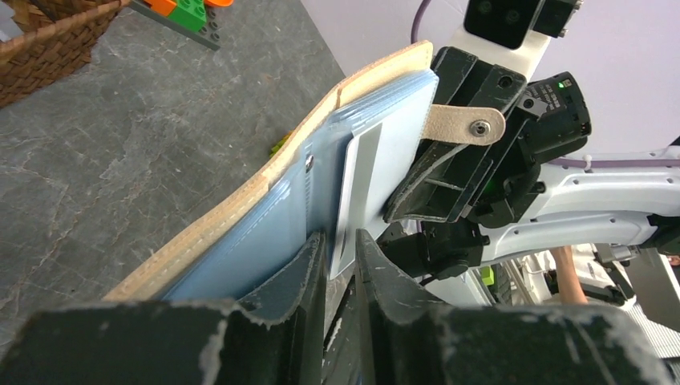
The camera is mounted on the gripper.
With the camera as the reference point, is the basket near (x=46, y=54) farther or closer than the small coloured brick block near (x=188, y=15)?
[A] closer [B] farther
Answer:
A
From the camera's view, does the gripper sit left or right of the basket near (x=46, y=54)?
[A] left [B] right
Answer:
B
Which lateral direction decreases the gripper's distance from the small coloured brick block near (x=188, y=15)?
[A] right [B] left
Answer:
B
